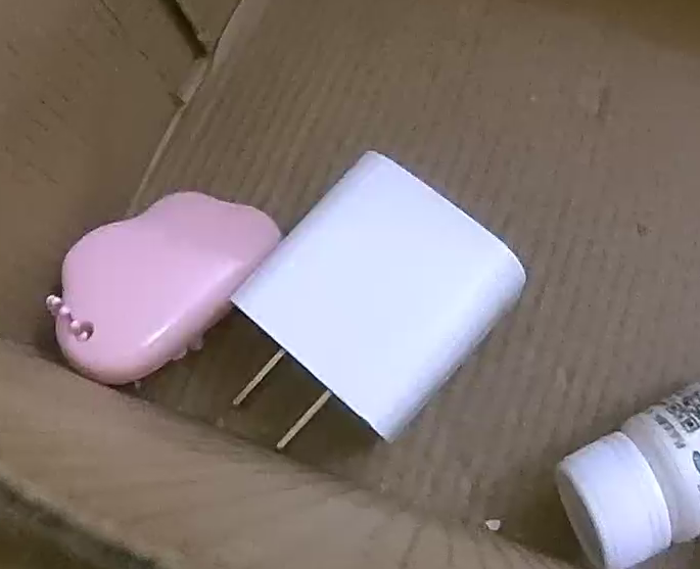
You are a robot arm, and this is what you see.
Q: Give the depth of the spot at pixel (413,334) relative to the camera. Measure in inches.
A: 4.4 inches
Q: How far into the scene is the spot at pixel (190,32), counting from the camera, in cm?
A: 15.8 centimeters
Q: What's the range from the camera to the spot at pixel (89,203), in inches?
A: 5.5 inches
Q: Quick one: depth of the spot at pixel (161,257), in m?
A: 0.129 meters
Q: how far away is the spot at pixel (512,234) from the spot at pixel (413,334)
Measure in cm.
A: 4.4 centimeters
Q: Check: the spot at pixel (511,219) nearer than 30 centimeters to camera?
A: yes
